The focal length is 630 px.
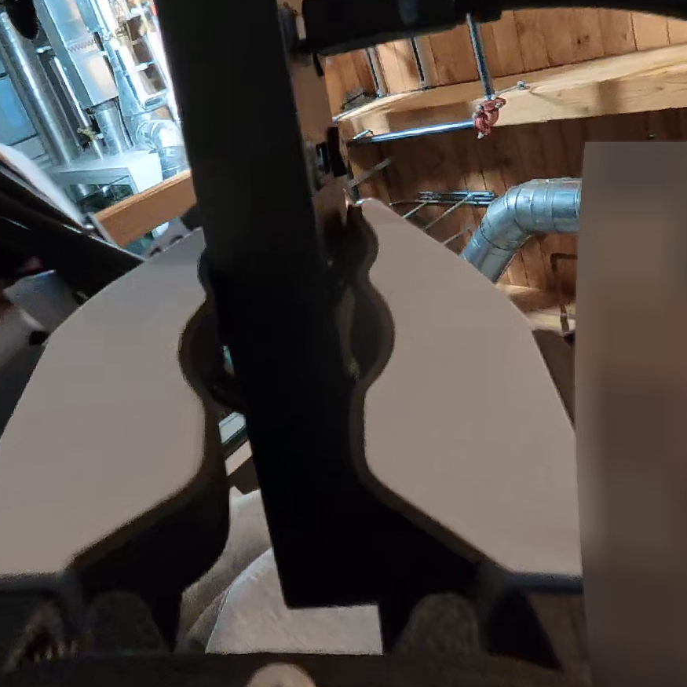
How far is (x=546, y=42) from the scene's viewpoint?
2760mm

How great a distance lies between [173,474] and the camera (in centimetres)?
7.4

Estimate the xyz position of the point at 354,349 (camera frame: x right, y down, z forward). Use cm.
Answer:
(0.1, 0.0, 11.1)

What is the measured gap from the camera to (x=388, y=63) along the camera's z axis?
11.275 ft

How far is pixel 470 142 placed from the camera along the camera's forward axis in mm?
3360

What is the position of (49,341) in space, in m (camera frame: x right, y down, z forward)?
(-0.044, -0.001, 0.090)

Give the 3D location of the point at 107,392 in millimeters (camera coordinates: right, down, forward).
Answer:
(-32, 6, 84)

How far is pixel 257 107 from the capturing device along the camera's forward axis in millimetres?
101

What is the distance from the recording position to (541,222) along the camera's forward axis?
240.8cm

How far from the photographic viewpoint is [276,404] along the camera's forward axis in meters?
0.118

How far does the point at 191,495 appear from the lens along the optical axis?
0.238 feet

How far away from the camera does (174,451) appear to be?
3.02 inches
